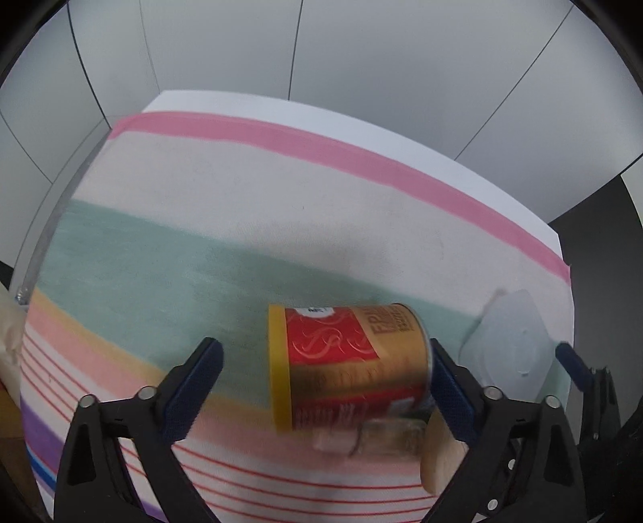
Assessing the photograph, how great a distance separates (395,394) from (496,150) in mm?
658

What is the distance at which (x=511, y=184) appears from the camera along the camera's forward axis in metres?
0.513

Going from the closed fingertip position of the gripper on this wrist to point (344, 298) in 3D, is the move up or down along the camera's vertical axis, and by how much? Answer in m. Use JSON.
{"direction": "up", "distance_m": 0.020}

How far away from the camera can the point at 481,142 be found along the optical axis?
45.0 cm

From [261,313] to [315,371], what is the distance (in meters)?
0.063

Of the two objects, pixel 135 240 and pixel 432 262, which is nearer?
pixel 135 240

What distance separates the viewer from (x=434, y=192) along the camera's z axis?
0.594 feet

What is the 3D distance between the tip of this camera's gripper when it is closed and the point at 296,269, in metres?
0.040

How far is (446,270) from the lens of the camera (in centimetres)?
16.0

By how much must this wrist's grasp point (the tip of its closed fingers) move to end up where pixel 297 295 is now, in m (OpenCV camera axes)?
(-0.012, -0.022, 0.006)

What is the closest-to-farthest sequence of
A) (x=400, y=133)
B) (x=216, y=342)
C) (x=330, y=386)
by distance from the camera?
(x=330, y=386), (x=216, y=342), (x=400, y=133)

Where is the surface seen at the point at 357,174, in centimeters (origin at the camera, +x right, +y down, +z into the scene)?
(2.8, -7.2, 17.1)

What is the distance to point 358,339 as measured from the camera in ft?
0.275

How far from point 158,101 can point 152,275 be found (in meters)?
0.199

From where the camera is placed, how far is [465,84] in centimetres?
33.4

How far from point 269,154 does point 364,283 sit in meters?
0.114

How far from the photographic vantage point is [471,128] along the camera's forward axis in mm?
429

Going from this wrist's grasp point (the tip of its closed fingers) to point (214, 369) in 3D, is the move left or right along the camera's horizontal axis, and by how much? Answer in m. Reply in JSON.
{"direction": "left", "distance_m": 0.050}

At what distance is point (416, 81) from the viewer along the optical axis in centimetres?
37.7

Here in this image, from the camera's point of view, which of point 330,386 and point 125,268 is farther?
point 125,268

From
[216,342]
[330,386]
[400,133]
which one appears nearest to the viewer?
[330,386]

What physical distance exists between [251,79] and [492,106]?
575 mm

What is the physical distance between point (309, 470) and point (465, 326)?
138 millimetres

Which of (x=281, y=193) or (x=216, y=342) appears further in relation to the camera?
(x=281, y=193)

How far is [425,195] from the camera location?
0.584 feet

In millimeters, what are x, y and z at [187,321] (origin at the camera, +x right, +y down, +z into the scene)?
(-73, 27, 121)

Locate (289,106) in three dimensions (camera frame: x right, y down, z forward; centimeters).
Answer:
(-2.7, -14.9, 18.6)
